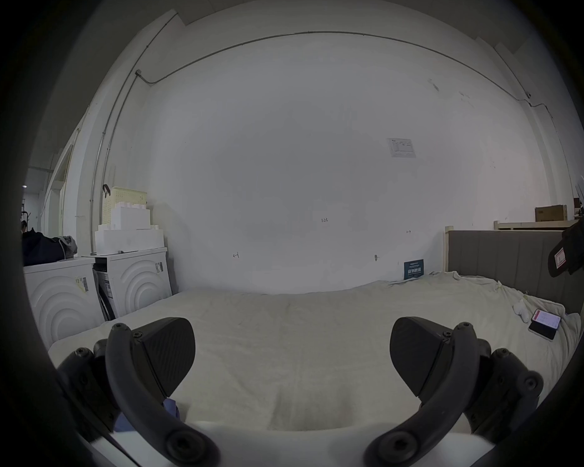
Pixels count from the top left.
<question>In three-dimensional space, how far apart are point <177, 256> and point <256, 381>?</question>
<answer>about 1.322 m</answer>
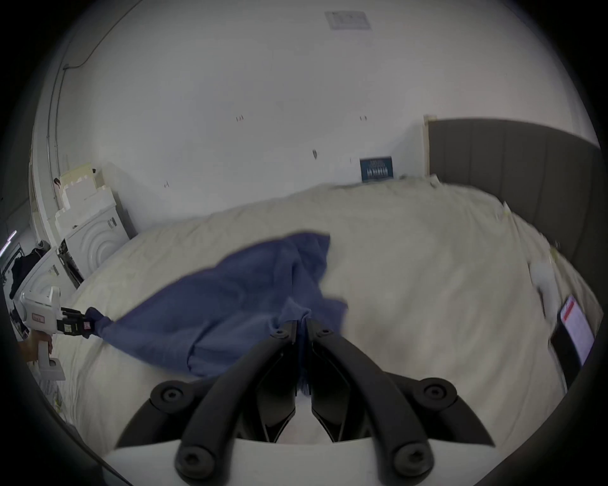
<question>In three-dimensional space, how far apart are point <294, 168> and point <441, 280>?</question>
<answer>about 0.840 m</answer>
